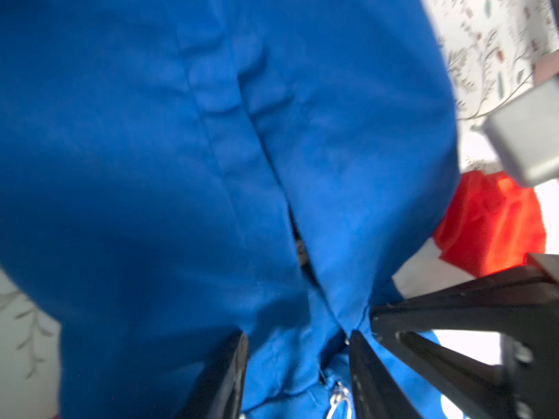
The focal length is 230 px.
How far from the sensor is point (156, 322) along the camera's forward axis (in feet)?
0.31

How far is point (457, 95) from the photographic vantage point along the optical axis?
20.0 centimetres

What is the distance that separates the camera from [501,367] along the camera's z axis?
0.305 ft

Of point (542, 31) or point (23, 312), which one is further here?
point (542, 31)

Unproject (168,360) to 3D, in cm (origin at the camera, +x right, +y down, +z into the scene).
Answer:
(-4.2, 5.4, 9.4)

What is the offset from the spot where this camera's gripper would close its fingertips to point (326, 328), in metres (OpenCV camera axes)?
(0.017, 0.007, 0.023)

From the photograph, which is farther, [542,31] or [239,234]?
[542,31]

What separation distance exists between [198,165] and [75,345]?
7.3 cm

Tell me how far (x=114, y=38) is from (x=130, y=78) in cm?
1.2

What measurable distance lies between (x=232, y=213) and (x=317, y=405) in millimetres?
95

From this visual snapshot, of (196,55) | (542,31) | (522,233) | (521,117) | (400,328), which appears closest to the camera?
(521,117)

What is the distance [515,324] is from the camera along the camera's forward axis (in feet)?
0.26

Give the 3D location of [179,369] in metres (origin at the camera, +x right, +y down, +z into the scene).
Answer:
(-0.038, 0.058, 0.094)

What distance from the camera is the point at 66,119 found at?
0.261 feet

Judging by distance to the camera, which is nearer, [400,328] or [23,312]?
[23,312]

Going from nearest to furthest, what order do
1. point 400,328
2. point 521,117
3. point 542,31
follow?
point 521,117, point 400,328, point 542,31

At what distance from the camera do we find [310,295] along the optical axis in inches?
4.57

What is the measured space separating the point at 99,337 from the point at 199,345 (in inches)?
1.36

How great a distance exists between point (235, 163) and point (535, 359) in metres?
0.13

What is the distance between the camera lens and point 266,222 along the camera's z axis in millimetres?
106

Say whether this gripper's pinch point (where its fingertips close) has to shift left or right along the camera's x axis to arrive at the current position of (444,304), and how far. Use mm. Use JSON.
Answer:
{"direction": "right", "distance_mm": 67}

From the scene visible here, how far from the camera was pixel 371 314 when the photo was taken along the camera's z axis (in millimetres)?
123

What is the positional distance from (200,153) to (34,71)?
0.05 metres

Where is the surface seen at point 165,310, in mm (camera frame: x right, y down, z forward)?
(-44, 37, 95)

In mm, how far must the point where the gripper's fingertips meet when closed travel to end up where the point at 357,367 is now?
27

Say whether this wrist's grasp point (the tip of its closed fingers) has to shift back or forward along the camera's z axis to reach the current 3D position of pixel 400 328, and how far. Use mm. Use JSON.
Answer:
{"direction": "forward", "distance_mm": 18}

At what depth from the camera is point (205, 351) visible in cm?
9.7
